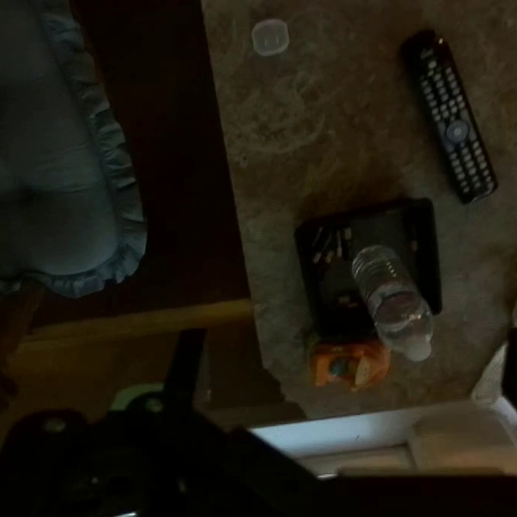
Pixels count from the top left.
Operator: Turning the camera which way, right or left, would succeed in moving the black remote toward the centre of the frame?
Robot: right
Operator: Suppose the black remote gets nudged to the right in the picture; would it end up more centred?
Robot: no
